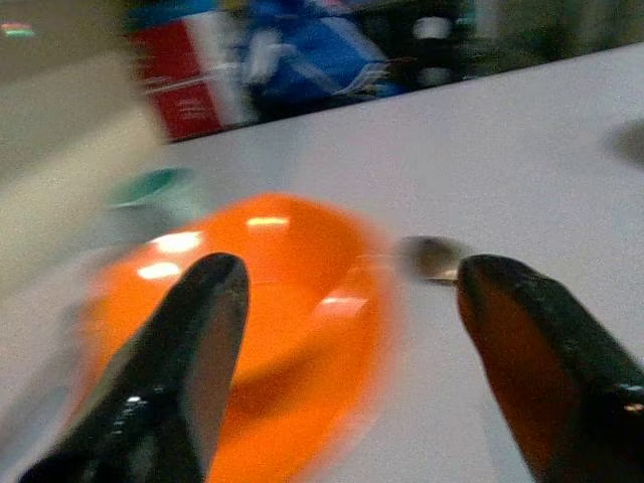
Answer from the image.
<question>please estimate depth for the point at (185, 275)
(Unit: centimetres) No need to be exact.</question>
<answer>8</answer>
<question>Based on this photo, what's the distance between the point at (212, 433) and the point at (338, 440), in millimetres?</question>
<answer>157</answer>
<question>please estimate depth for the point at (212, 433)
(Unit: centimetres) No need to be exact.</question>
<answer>7</answer>
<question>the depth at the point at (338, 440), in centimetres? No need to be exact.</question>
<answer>21</answer>
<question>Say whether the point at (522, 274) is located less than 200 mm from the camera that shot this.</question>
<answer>Yes</answer>
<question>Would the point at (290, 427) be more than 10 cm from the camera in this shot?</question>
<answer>Yes</answer>
